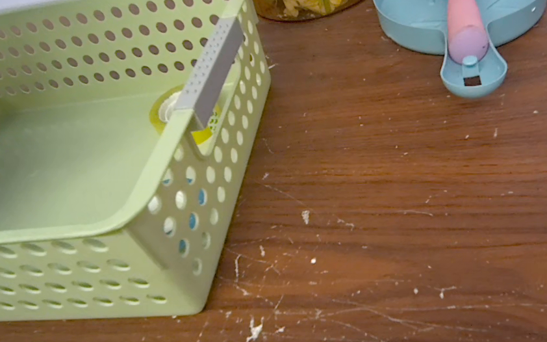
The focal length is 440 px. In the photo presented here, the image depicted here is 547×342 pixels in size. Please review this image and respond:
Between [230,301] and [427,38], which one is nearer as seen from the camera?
[230,301]

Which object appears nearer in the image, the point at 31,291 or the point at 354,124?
the point at 31,291

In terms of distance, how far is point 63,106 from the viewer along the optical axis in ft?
1.388

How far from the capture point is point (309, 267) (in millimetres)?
242

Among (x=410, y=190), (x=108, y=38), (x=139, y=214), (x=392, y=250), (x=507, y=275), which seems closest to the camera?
(x=139, y=214)

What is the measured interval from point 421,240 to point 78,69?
12.40 inches

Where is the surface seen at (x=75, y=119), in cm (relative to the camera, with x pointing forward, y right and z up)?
(41.9, -17.2, 4.3)

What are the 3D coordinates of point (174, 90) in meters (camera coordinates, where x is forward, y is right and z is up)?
(0.377, -0.078, 0.063)

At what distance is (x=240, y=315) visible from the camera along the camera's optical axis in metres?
0.237

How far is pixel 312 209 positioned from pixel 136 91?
21.0 cm

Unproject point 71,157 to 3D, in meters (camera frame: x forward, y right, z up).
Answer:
(0.386, -0.162, 0.011)

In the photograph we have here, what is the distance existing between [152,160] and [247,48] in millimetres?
126

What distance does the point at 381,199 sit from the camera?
0.257 meters

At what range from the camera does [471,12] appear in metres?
0.285

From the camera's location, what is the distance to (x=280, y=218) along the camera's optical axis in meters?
0.271

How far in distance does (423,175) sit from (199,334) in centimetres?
15.4

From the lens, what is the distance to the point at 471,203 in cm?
23.6

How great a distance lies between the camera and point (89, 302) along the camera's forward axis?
0.787 ft

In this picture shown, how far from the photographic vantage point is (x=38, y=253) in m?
0.207

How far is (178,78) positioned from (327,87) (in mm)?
126

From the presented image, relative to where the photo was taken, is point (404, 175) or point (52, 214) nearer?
point (404, 175)

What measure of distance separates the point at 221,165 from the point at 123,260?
0.261ft

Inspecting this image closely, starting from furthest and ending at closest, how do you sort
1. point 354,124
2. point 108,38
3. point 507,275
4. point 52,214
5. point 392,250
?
1. point 108,38
2. point 52,214
3. point 354,124
4. point 392,250
5. point 507,275
